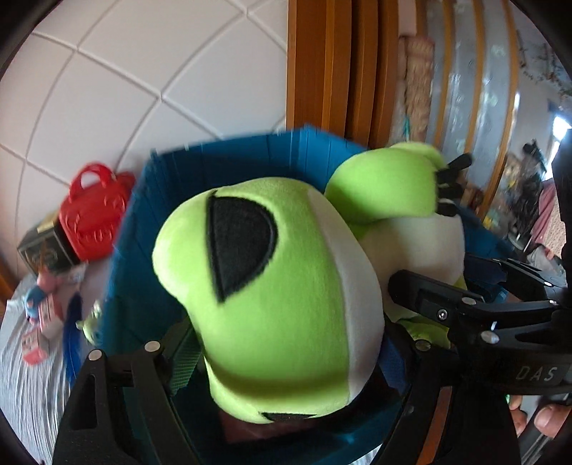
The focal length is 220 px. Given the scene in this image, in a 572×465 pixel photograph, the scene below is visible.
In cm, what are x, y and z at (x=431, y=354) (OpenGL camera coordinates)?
(5.4, -4.2, -6.0)

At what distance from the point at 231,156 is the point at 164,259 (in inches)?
18.36

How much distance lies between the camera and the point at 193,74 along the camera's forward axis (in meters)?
0.501

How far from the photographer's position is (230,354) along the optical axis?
70mm

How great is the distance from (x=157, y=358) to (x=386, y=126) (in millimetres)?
1045

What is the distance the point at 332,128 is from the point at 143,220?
0.697 metres

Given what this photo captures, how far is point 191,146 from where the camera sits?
1.428ft

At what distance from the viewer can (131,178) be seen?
1.667ft

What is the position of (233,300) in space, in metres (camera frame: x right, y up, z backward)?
(-0.018, -0.020, -0.071)

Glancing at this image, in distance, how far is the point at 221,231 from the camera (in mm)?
78

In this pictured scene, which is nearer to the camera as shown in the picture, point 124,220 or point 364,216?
point 364,216

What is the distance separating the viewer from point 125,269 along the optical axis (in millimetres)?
143

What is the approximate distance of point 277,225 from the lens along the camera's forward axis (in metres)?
0.076

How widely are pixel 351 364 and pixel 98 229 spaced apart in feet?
2.320

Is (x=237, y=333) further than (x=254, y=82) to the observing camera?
No

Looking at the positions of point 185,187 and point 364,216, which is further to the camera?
point 185,187

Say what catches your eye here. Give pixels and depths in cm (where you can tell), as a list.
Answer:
- red toy bag [93,218]
- striped bed [28,379]
- dark box [43,250]
- blue bin [228,157]: 48.7 cm

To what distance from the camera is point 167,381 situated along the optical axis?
58 mm
